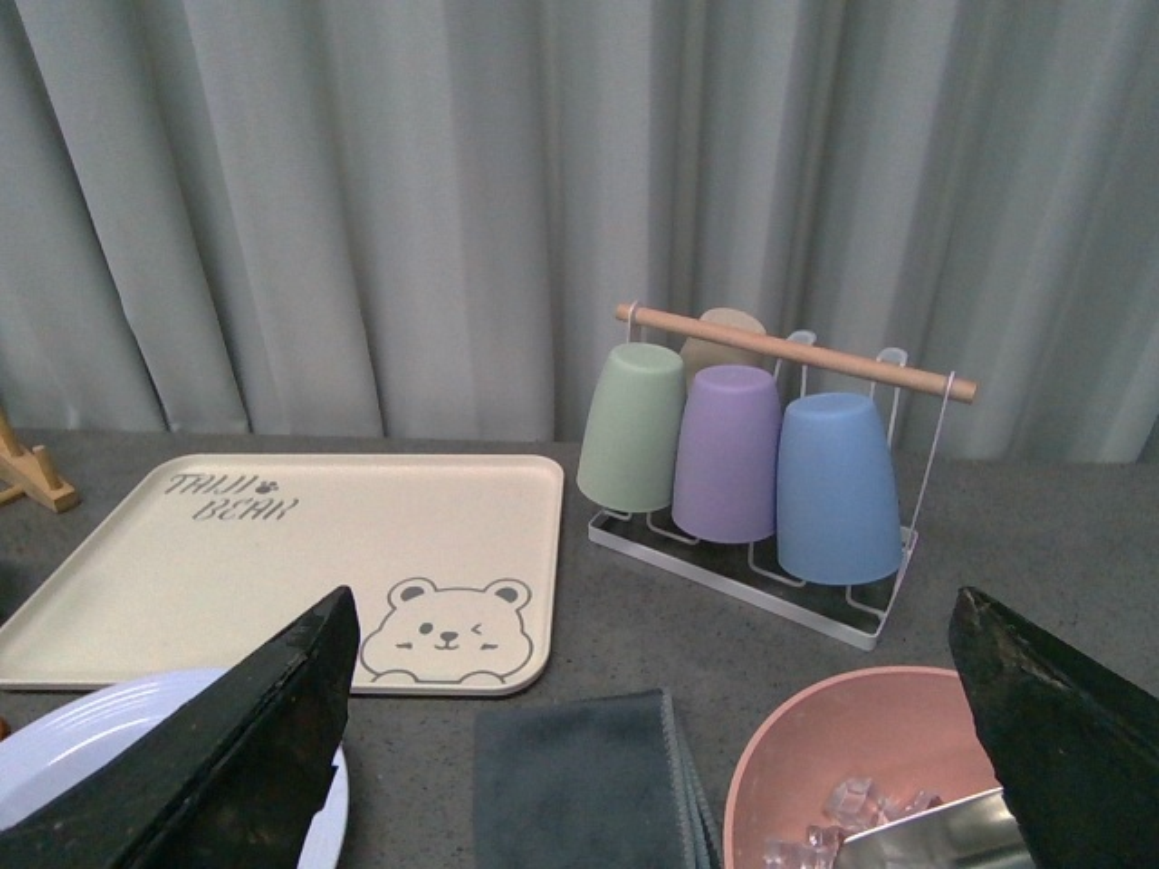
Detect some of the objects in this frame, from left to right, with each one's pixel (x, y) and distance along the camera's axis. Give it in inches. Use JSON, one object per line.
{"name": "wooden stand", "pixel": [33, 473], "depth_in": 24.2}
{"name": "white plate", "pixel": [42, 759], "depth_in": 15.4}
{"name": "cream bear tray", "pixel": [448, 562], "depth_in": 22.1}
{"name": "dark gray cloth", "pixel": [603, 781], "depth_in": 15.0}
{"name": "green cup", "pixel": [627, 460], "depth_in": 19.8}
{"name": "purple cup", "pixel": [732, 417], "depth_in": 17.8}
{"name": "pink bowl", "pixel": [824, 737], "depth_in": 13.2}
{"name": "blue cup", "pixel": [837, 495], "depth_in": 16.8}
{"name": "cup drying rack", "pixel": [857, 616], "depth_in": 19.4}

